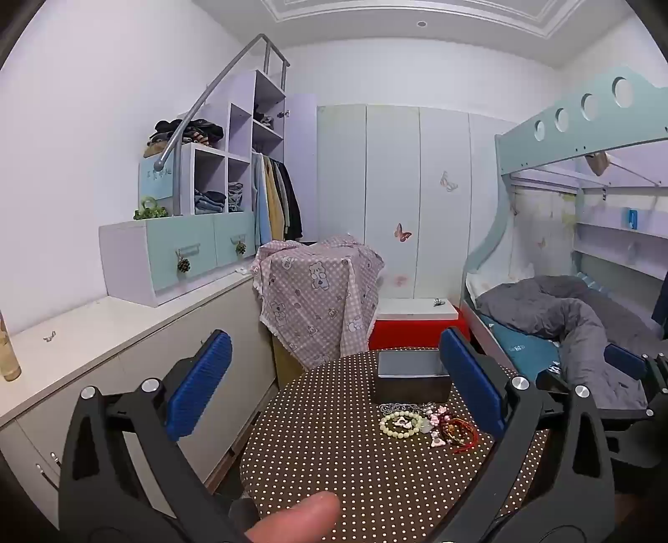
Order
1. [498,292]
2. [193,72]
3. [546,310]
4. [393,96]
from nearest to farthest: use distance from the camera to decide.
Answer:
[546,310] < [193,72] < [498,292] < [393,96]

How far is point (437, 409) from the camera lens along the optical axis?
15.19 inches

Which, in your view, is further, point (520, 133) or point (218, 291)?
point (520, 133)

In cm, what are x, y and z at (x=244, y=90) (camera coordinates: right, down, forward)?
(-53.3, -98.5, 121.7)

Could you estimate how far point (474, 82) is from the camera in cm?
147.4

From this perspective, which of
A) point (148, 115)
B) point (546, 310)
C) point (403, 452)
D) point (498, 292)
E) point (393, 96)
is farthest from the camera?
point (393, 96)

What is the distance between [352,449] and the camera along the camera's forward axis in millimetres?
314

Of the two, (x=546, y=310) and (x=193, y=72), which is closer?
(x=546, y=310)

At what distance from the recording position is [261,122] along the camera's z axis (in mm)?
1464

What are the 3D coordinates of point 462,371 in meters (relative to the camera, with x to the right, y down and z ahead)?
(0.049, 0.044, 0.084)

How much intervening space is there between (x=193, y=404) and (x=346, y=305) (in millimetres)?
1093

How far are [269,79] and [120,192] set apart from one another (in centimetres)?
112.6

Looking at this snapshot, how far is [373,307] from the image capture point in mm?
1601

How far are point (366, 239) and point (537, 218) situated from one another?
1418 millimetres

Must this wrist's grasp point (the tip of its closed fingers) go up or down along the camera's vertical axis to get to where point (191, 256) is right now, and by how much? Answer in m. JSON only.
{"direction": "up", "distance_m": 0.042}

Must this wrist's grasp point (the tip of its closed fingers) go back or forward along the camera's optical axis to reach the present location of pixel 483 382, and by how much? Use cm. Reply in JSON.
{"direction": "back", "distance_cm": 6.2}

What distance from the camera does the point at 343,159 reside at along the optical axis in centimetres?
176.9

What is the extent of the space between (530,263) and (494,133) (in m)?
1.062

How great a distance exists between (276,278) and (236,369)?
1.575 ft

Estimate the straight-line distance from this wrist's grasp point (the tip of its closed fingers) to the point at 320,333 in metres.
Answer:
1.134

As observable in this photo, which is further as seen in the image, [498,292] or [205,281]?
[498,292]

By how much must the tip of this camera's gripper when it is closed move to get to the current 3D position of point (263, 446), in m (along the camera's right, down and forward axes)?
(-0.110, 0.257, 0.181)

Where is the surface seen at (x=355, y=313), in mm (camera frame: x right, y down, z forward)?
(93, 245, 1137)

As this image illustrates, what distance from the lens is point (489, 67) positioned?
55.56 inches

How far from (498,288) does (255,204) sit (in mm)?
1625

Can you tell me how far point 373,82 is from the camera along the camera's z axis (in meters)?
1.620

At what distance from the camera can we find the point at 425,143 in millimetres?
1653
